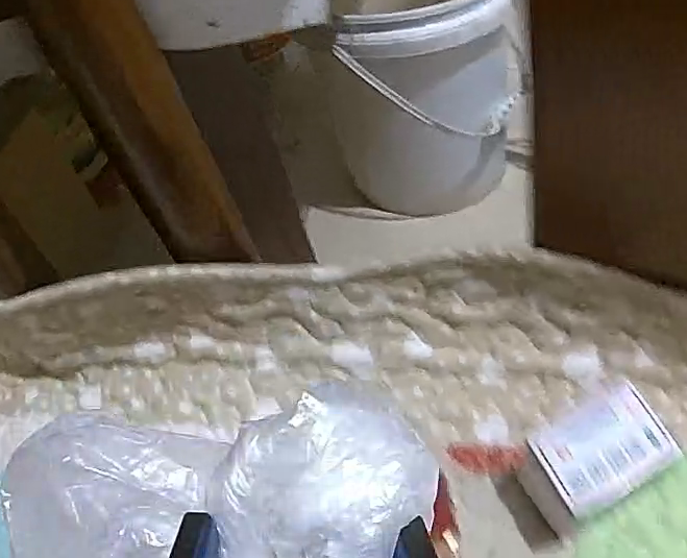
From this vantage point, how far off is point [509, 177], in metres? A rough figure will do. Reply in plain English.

Close to 0.95 meters.

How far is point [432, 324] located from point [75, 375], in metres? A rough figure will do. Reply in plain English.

Around 0.18 meters, point to point.

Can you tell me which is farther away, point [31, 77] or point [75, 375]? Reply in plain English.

Looks like point [31, 77].

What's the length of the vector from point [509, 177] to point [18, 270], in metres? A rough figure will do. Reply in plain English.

Straight line: 0.81 meters.

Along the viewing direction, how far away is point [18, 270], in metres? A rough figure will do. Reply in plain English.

0.27 meters from the camera.

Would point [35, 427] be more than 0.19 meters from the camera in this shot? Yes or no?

yes

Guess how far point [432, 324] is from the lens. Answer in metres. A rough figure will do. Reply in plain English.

Somewhere near 0.26 meters.

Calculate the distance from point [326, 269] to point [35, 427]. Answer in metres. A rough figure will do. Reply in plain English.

I get 0.17 meters.

